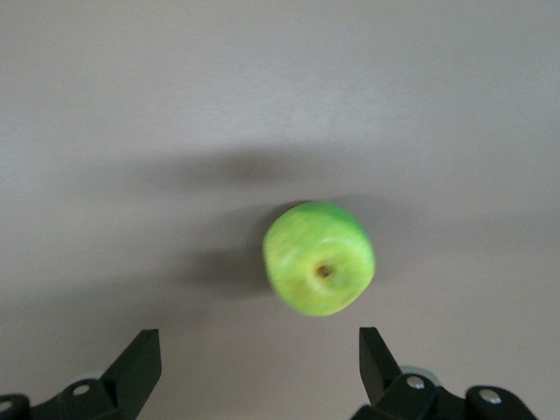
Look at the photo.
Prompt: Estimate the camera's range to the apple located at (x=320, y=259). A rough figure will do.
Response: About 23 centimetres.

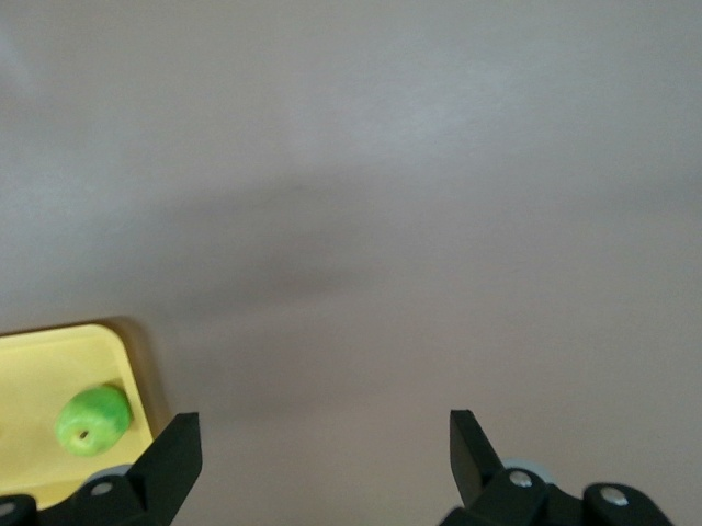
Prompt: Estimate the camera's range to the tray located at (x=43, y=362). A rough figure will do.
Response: About 56 centimetres.

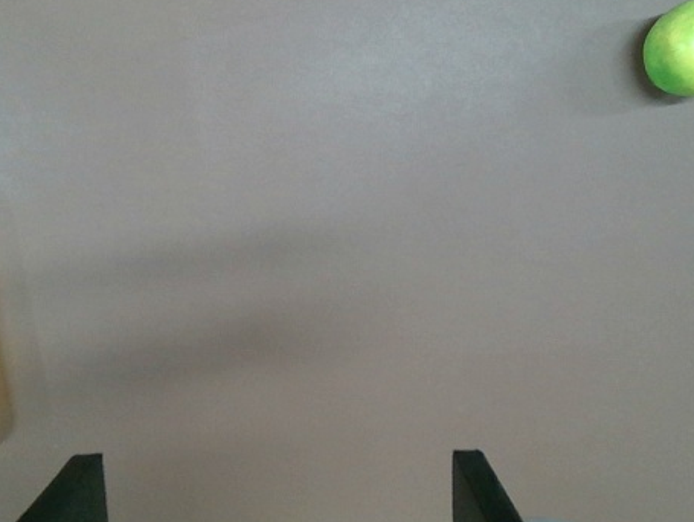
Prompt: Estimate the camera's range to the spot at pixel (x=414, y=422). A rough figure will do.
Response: About 63 centimetres.

